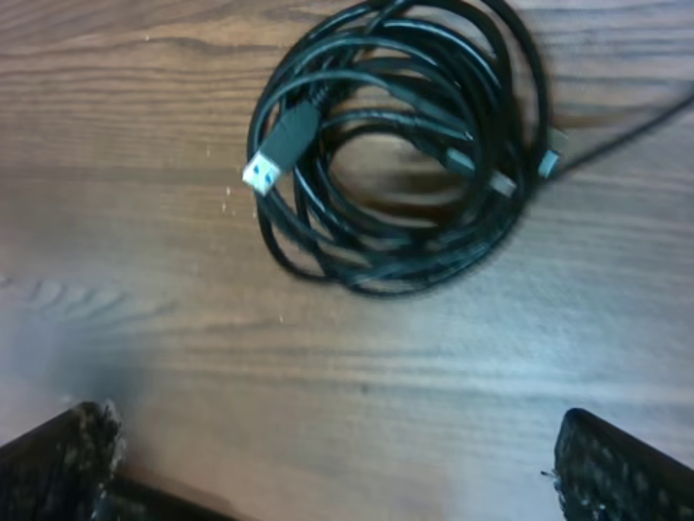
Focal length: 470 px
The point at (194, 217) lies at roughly 27.4 centimeters from the camera.
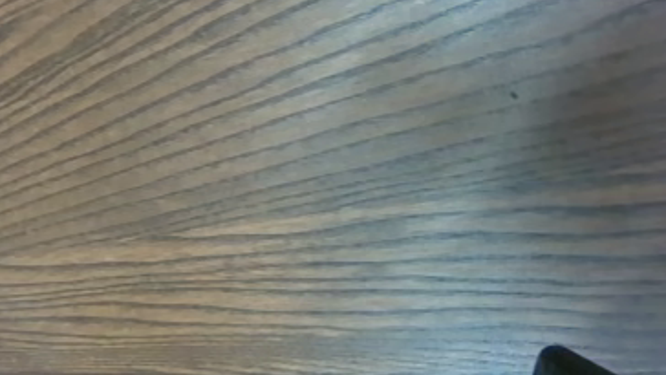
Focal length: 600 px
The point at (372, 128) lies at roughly 22.9 centimeters from the camera.
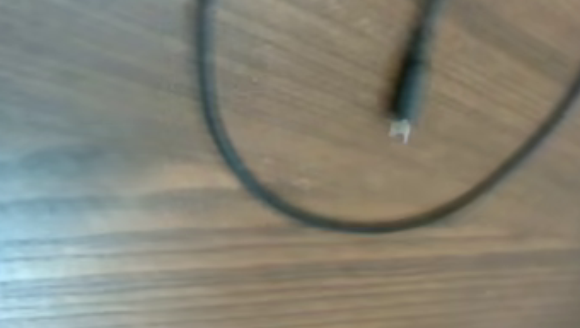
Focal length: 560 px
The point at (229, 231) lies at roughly 22.1 centimeters from the camera.
